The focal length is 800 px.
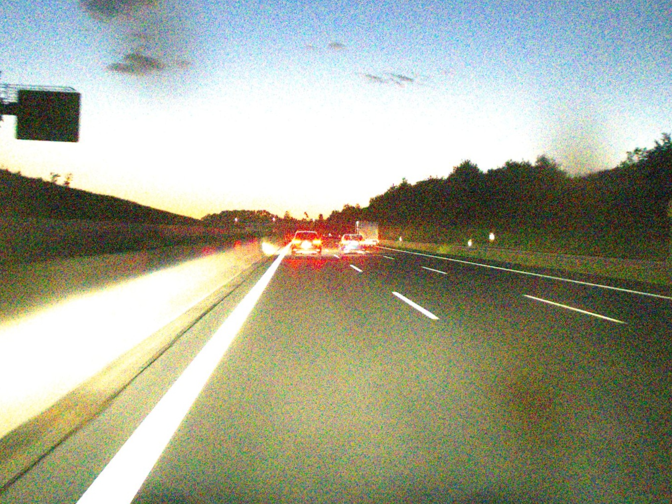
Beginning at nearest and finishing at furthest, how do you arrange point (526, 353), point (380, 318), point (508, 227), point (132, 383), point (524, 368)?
point (132, 383) < point (524, 368) < point (526, 353) < point (380, 318) < point (508, 227)

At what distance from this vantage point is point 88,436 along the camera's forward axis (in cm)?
605

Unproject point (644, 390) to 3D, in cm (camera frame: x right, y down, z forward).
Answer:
(311, 134, 815)

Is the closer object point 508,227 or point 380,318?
point 380,318

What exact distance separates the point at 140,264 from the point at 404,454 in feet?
23.9

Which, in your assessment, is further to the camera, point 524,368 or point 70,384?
point 524,368

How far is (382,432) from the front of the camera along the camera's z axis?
6380 millimetres

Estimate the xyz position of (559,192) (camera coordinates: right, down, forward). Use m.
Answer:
(20.51, -5.19, 73.76)

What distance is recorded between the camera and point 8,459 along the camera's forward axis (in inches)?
217

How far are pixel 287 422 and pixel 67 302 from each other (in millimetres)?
2980

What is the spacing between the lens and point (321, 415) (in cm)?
682

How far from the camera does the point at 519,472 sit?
540 centimetres

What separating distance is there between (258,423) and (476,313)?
32.6 feet

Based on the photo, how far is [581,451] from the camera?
19.2ft

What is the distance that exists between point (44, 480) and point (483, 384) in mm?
4743

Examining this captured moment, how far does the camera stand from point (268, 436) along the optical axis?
20.2 ft

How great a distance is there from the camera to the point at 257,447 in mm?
5792

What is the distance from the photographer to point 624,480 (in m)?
5.10

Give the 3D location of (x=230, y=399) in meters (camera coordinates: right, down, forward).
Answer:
(-0.99, 1.31, 7.45)

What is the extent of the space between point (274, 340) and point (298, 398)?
3912mm

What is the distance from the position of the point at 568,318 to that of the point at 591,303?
157 inches

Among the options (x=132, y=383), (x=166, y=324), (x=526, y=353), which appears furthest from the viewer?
(x=166, y=324)

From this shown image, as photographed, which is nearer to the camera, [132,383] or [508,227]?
[132,383]
